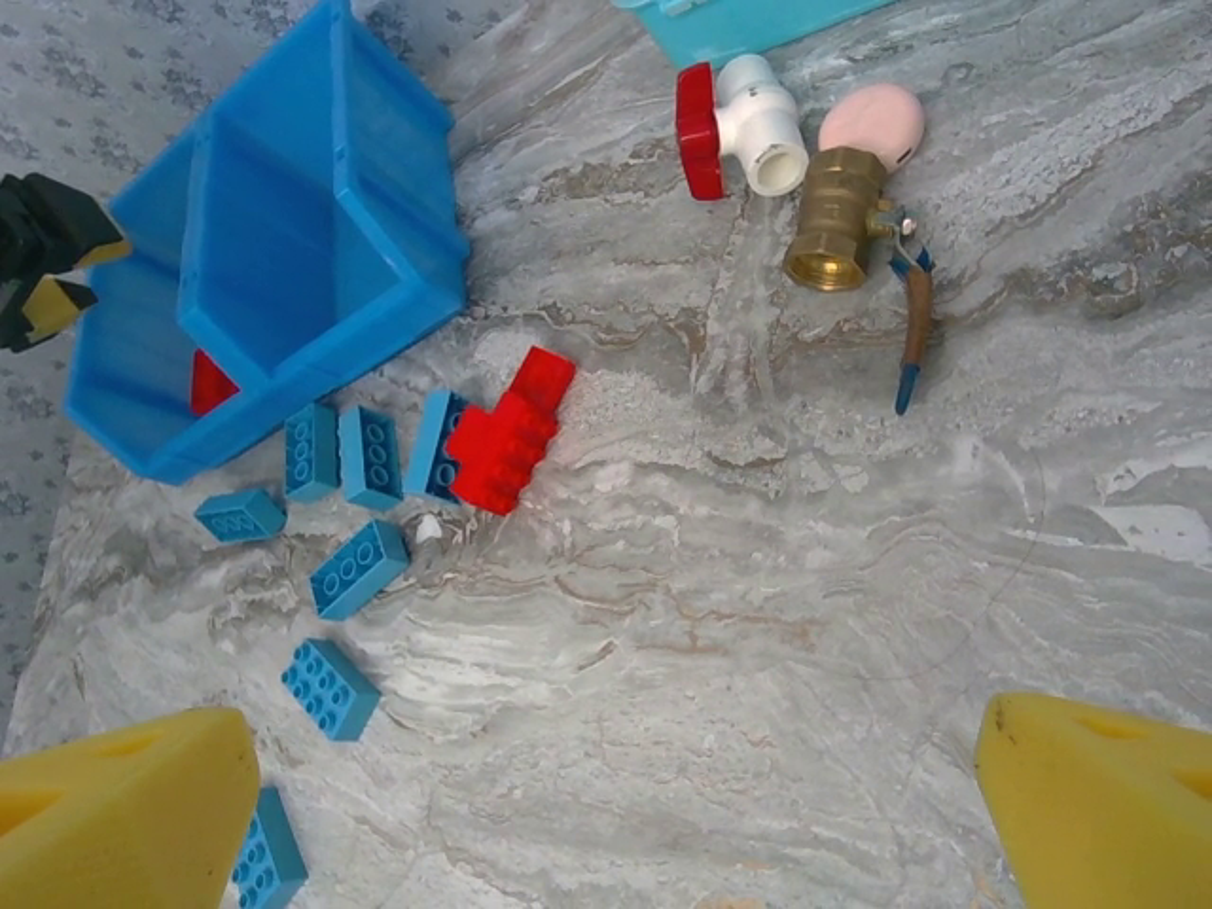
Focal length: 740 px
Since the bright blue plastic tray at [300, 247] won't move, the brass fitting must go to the left in the image to meet it.
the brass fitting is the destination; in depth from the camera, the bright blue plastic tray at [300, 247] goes closer
